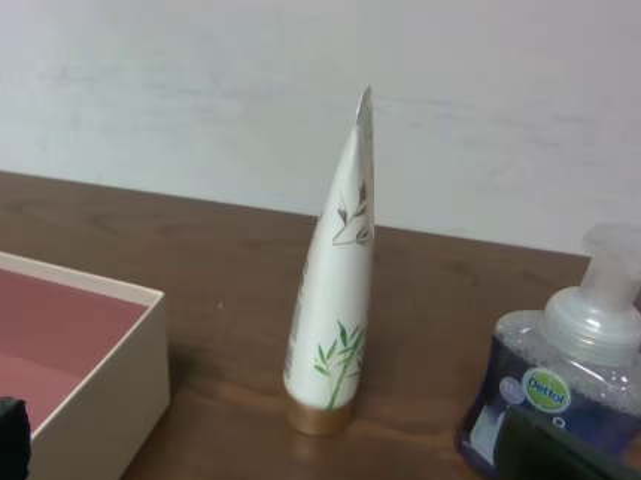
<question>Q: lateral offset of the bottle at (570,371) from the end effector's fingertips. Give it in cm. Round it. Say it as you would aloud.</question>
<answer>Right: fifteen centimetres.</answer>
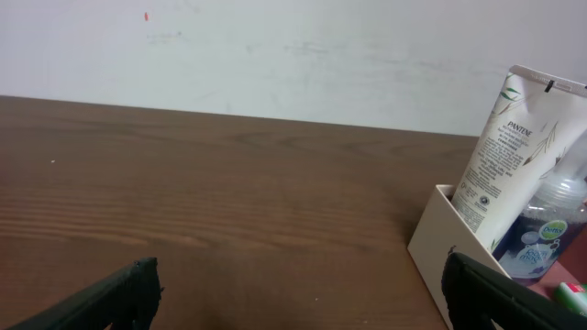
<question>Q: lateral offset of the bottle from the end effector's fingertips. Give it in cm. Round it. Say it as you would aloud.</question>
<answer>Right: twenty-three centimetres.</answer>
